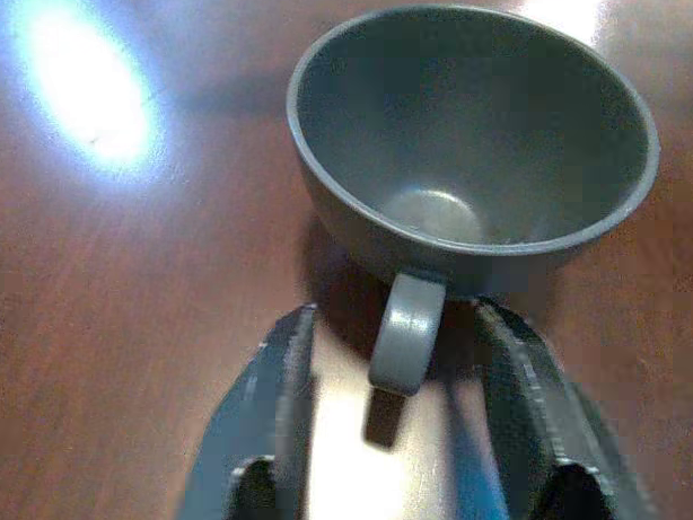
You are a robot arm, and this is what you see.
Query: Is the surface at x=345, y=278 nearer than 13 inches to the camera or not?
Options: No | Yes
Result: Yes
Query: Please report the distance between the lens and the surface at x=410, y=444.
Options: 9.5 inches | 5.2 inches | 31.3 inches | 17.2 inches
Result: 5.2 inches
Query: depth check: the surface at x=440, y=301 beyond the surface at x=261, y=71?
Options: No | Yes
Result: No
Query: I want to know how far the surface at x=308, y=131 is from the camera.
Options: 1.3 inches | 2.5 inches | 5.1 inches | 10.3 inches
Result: 5.1 inches
